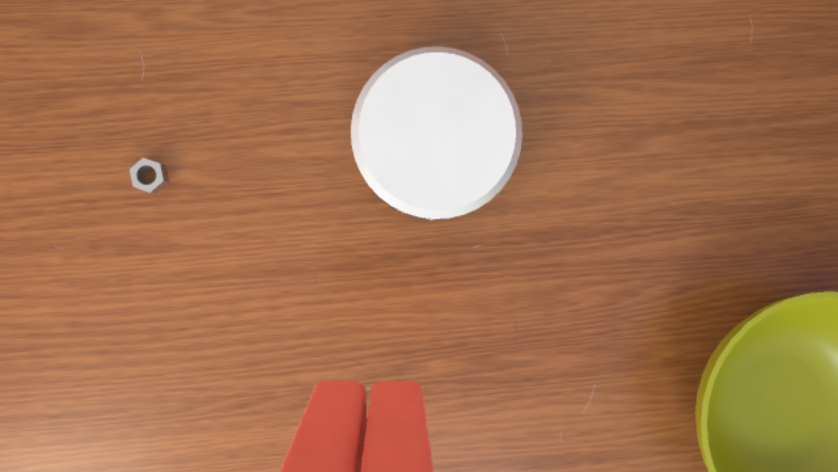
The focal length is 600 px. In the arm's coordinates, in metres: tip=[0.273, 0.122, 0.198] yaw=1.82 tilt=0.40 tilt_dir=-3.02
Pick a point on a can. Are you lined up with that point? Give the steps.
Can: pixel (436, 133)
Spot straight below the gripper: (386, 289)
Gap right in the image ≈ 0.025 m
Gap up in the image ≈ 0.079 m
Image right, in the arm's axes = (cos(yaw), sin(yaw)) = (cos(1.82), sin(1.82)) = (-0.247, 0.969)
Image up, in the arm's axes = (-sin(yaw), cos(yaw)) = (-0.969, -0.247)
Move = gap right · image right + gap up · image up = 0.025 · (-0.247, 0.969) + 0.079 · (-0.969, -0.247) = (-0.083, 0.005) m
Goal = tip + move = (0.273, 0.122) + (-0.083, 0.005) = (0.190, 0.127) m
Length of the move = √((-0.083)² + 0.005²) = 0.083 m
Lined up (within 0.02 m)? 0.083 ≥ 0.02, so no
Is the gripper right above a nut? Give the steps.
Nut: pixel (139, 173)
Spot straight below the gripper: (386, 289)
Gap right in the image ≈ -0.130 m
Gap up in the image ≈ 0.062 m
Image right, in the arm's axes = (cos(yaw), sin(yaw)) = (cos(1.82), sin(1.82)) = (-0.247, 0.969)
Image up, in the arm's axes = (-sin(yaw), cos(yaw)) = (-0.969, -0.247)
Move = gap right · image right + gap up · image up = -0.130 · (-0.247, 0.969) + 0.062 · (-0.969, -0.247) = (-0.028, -0.141) m
Goal = tip + move = (0.273, 0.122) + (-0.028, -0.141) = (0.245, -0.019) m
Length of the move = √((-0.028)² + (-0.141)²) = 0.144 m
Lined up (within 0.02 m)? 0.144 ≥ 0.02, so no
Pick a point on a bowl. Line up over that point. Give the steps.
Bowl: pixel (774, 391)
Spot straight below the gripper: (386, 289)
Gap right in the image ≈ 0.215 m
Gap up in the image ≈ -0.057 m
Image right, in the arm's axes = (cos(yaw), sin(yaw)) = (cos(1.82), sin(1.82)) = (-0.247, 0.969)
Image up, in the arm's axes = (-sin(yaw), cos(yaw)) = (-0.969, -0.247)
Move = gap right · image right + gap up · image up = 0.215 · (-0.247, 0.969) + (-0.057) · (-0.969, -0.247) = (0.002, 0.222) m
Goal = tip + move = (0.273, 0.122) + (0.002, 0.222) = (0.275, 0.344) m
Length of the move = √(0.002² + 0.222²) = 0.222 m
Lined up to begin with (within 0.02 m)? 0.222 ≥ 0.02, so no
